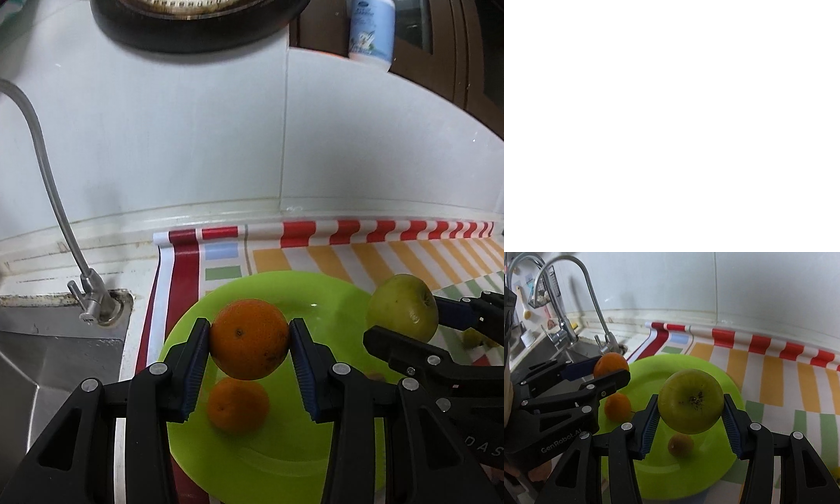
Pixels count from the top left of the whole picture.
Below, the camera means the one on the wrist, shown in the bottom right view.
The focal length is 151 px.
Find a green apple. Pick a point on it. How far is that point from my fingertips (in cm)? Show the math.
Where the fingertips would meet: at (692, 398), depth ≈ 12.9 cm
Green apple: at (691, 405), depth ≈ 9.1 cm
Forward = object depth - fingertip depth = 9.1 - 12.9 = -3.8 cm
Right of the fingertips ≈ -0.1 cm
Down from the fingertips ≈ -0.6 cm
Straight-line distance = sqrt(forward^2 + right^2 + down^2) = sqrt((-3.8)^2 + (-0.1)^2 + (-0.6)^2) = 3.8 cm
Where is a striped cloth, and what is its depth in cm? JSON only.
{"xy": [799, 384], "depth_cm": 20.3}
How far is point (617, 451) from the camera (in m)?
0.052
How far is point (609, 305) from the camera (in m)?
0.375
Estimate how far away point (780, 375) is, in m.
0.223
